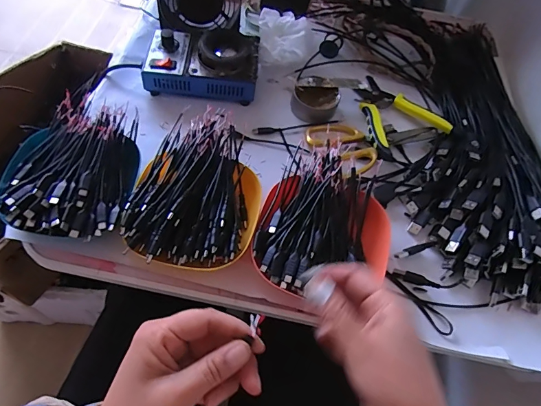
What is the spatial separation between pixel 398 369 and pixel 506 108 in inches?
18.06

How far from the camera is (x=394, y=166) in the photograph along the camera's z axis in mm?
501

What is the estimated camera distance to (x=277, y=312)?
0.396 metres

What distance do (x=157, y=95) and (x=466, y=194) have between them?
40.9 centimetres

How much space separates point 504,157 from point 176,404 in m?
0.474

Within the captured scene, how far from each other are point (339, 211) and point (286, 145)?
0.134m

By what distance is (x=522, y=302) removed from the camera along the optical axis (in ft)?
1.383

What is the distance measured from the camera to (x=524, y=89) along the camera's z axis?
1.920 ft

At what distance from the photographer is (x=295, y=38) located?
1.761ft

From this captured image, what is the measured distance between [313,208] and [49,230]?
0.268 metres

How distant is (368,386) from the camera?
26.3 cm

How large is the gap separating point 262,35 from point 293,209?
0.969ft

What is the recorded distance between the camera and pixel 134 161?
1.390 ft

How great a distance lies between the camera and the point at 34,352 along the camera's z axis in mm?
807

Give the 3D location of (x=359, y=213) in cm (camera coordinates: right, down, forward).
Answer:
(9.5, 1.2, 42.4)

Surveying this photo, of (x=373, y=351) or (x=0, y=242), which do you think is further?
(x=0, y=242)

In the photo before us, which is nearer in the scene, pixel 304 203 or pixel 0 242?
pixel 304 203

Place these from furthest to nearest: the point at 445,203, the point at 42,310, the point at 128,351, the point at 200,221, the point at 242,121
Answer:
1. the point at 42,310
2. the point at 242,121
3. the point at 445,203
4. the point at 200,221
5. the point at 128,351

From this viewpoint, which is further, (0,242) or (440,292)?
(0,242)

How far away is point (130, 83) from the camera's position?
1.722 ft

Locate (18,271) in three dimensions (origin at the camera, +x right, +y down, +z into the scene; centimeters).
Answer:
(-36.7, 10.0, 53.7)

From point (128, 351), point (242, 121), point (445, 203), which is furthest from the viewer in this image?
point (242, 121)

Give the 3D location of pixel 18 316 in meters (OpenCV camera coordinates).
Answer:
(-0.519, 0.235, 0.760)
